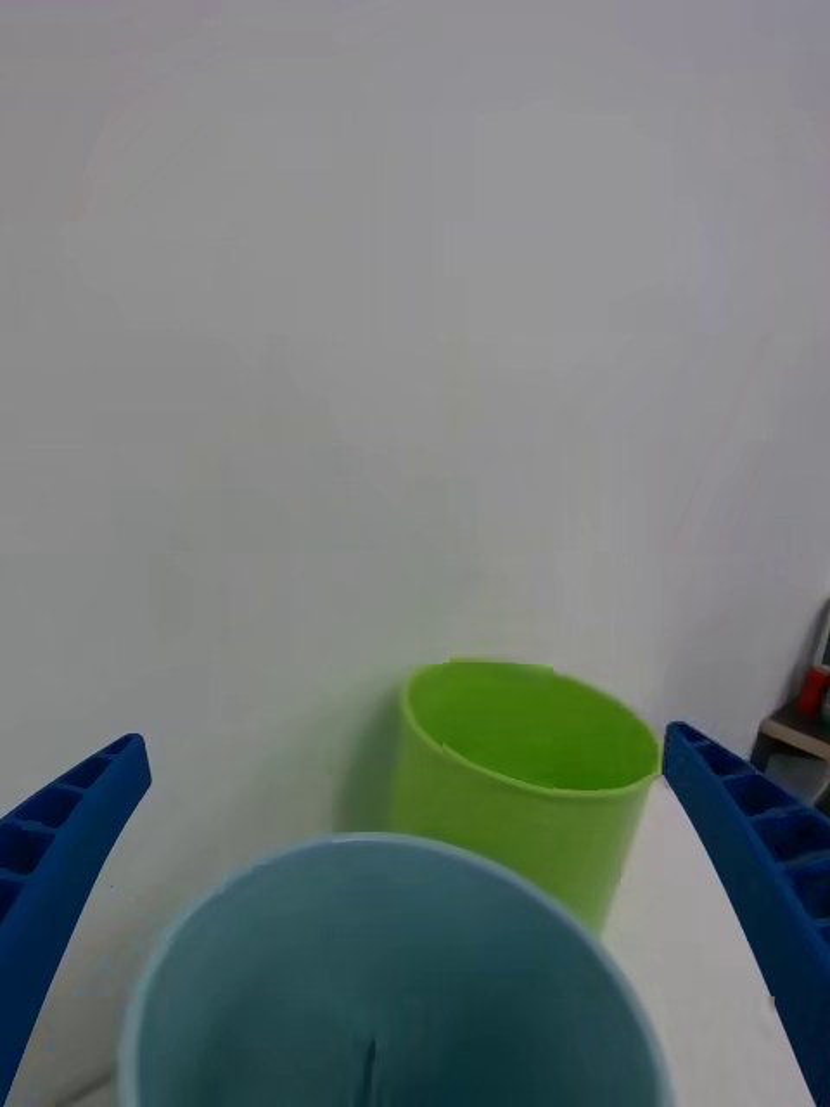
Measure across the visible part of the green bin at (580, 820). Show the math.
Actual span ≈ 14.9 cm
Edge pixels: (403, 714), (634, 829)
Span in pixels = √((634 − 403)² + (829 − 714)²) = 258 px
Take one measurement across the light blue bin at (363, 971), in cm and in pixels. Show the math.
Actual span ≈ 16.0 cm
Edge pixels: (146, 971), (616, 971)
Span in pixels = 616 − 146 = 470 px
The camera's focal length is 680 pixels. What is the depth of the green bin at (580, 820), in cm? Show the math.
Depth = focal length × actual span / span in pixels = 680 × 14.9 / 258 = 39.3 cm
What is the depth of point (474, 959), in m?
0.283
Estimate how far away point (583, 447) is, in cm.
52.1
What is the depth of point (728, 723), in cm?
102.6
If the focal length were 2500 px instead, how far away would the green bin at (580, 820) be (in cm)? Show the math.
Depth = focal length × actual span / span in pixels = 2500 × 14.9 / 258 = 144.4 cm
